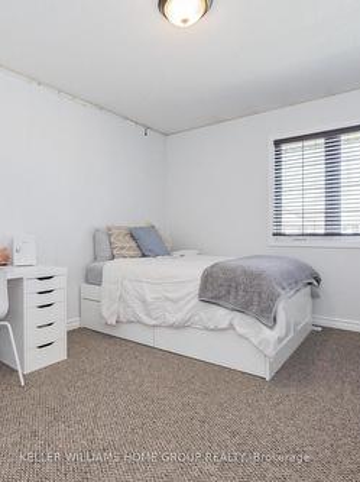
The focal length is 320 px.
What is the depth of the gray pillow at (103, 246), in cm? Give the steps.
Edges: (98, 227), (104, 261)
Physical size ≈ 37.1 cm
Apparent size = √((104 - 98)² + (261 - 227)²) = 35 px
Distance = focal length · physical size / apparent size = 320 · 37.1 / 35 = 339.2 cm
